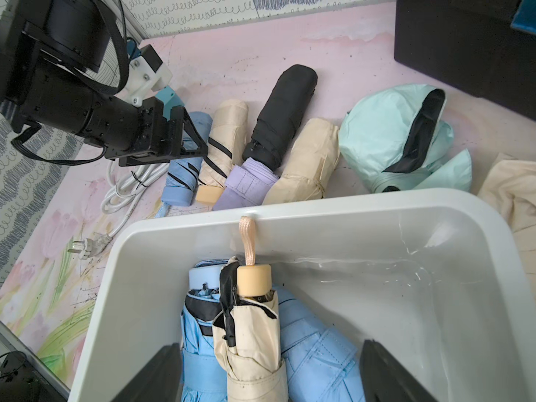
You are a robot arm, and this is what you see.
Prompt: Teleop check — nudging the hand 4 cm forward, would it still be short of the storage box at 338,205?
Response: yes

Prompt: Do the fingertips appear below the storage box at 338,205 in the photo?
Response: yes

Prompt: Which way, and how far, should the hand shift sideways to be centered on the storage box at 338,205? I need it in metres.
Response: right: 0.047 m

